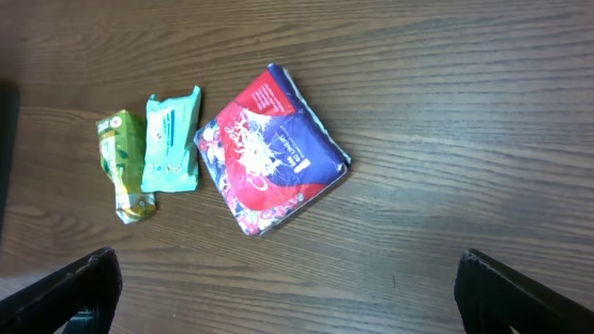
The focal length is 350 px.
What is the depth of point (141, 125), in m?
0.47
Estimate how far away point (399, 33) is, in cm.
35.9
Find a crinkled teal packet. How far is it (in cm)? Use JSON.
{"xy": [171, 164], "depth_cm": 42.3}
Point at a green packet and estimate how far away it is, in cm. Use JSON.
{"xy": [121, 128], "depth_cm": 44.6}
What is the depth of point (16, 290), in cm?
54.8
